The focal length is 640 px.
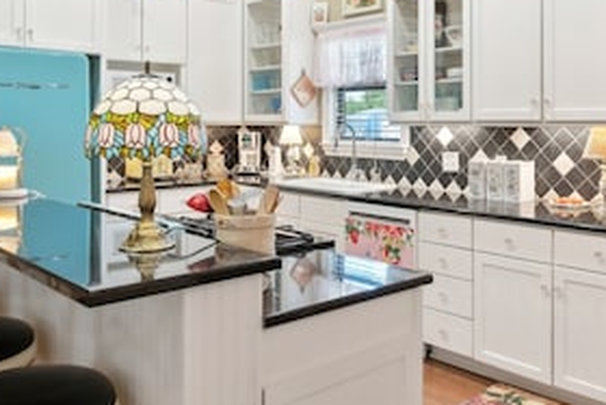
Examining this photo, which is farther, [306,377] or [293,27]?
[293,27]

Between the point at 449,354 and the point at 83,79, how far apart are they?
2.82m

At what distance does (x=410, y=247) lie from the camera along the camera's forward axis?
3.64 meters

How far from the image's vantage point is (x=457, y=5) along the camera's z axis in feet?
12.0

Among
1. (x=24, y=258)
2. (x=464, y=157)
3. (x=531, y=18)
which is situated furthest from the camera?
(x=464, y=157)

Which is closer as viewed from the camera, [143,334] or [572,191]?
[143,334]

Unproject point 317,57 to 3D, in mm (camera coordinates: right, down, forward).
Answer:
(120, -1149, 4904)

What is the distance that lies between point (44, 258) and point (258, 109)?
3.71 m

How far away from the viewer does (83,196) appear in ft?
13.9

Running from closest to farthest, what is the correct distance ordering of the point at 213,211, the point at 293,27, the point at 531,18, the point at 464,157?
the point at 213,211, the point at 531,18, the point at 464,157, the point at 293,27

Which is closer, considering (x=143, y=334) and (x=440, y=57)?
(x=143, y=334)

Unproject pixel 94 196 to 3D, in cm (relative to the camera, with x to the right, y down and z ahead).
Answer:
(-134, -7, 430)

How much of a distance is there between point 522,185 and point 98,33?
2.90 m

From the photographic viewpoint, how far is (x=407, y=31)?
157 inches

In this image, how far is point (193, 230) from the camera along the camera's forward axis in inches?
86.3

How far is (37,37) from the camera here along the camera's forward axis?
404 centimetres

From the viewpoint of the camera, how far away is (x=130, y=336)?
1.71 m

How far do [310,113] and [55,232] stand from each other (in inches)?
124

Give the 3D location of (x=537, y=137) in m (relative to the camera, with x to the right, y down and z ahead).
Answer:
(1.37, -0.38, 3.60)

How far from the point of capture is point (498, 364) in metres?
3.29

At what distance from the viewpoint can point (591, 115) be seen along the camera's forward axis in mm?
3027

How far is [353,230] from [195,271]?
2.61 metres

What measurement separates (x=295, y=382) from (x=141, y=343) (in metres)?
0.39
